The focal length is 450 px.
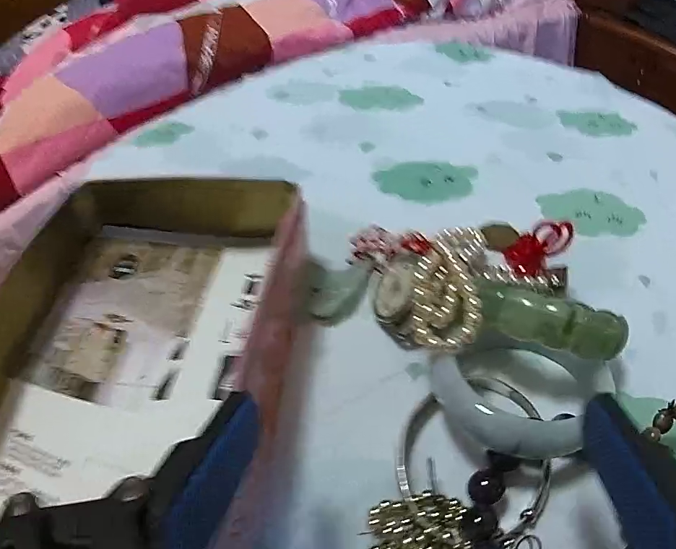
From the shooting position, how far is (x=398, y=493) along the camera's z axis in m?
0.15

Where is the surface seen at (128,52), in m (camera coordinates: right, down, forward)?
(-0.415, -0.409, 0.700)

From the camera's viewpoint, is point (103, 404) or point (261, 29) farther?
point (261, 29)

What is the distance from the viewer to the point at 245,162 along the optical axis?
1.025 ft

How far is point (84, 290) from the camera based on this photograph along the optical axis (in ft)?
0.76

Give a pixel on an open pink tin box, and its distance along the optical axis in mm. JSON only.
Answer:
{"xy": [112, 326], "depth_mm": 214}

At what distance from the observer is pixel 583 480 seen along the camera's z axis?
0.14 m

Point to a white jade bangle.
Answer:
(516, 420)

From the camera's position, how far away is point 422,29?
3.162 feet

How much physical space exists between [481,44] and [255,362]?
1.12m

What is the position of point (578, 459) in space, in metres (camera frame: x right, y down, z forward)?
(0.091, 0.074, 0.145)

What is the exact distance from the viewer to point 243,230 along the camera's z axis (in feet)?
0.81

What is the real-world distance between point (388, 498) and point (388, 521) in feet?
0.04

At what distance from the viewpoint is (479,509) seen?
13.0cm

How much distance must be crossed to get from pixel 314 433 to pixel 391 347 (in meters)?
0.05

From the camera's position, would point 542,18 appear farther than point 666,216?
Yes

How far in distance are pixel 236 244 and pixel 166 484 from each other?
0.593ft

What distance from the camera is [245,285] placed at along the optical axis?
0.739 feet

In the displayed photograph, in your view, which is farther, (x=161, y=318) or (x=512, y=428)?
(x=161, y=318)

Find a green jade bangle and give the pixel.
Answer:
[552, 323]
